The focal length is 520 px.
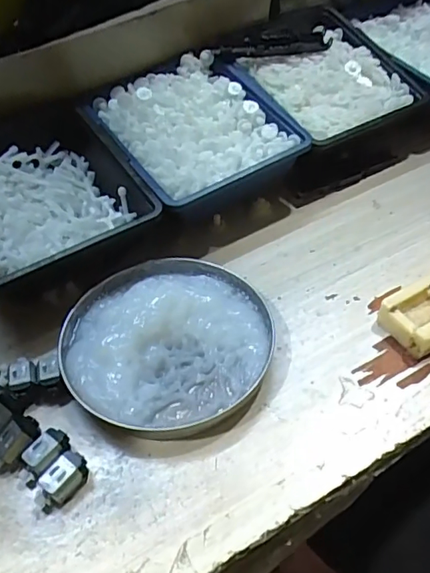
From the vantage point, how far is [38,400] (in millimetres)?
343

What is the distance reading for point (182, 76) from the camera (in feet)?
1.580

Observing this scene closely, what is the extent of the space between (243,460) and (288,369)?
2.87 inches

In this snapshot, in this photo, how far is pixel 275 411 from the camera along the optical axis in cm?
33.5

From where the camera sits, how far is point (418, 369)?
351 mm

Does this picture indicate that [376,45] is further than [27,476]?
Yes

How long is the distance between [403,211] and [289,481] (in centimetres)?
27.2

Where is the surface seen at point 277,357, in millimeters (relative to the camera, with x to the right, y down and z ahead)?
(44, 50, 365)

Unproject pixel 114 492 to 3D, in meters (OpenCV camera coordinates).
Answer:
(-0.059, 0.121, 0.301)

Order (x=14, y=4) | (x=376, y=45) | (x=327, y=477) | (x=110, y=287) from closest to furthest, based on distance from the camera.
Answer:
1. (x=327, y=477)
2. (x=110, y=287)
3. (x=376, y=45)
4. (x=14, y=4)

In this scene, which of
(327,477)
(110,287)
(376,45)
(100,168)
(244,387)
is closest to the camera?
(327,477)

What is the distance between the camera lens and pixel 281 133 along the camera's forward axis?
1.485 ft

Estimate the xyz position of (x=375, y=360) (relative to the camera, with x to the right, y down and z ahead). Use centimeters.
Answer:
(11.1, 5.1, 35.8)

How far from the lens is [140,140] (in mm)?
444

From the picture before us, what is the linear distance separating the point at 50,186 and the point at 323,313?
25.3 cm

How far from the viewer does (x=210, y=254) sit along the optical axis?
43.4 centimetres

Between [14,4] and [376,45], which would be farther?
[14,4]

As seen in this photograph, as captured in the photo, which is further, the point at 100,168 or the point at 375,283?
the point at 100,168

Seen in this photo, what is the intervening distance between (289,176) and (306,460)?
0.249 meters

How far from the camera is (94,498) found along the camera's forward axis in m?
0.299

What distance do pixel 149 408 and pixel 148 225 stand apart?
0.141 m

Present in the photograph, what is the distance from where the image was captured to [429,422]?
0.325 m

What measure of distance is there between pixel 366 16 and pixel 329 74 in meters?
0.118
